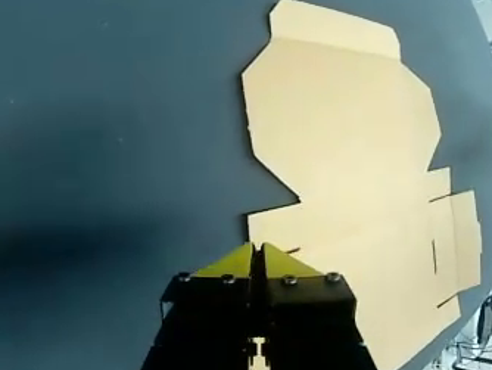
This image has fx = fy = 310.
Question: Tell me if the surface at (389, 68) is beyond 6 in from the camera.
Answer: Yep

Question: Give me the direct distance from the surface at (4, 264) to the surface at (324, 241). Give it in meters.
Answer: Around 0.24 m

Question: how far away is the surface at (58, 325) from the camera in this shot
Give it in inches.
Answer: Around 6 in

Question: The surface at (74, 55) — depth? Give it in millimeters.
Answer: Around 178 mm

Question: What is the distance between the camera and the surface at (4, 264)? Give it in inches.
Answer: Around 6 in

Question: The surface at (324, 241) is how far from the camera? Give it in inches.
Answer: Around 10 in

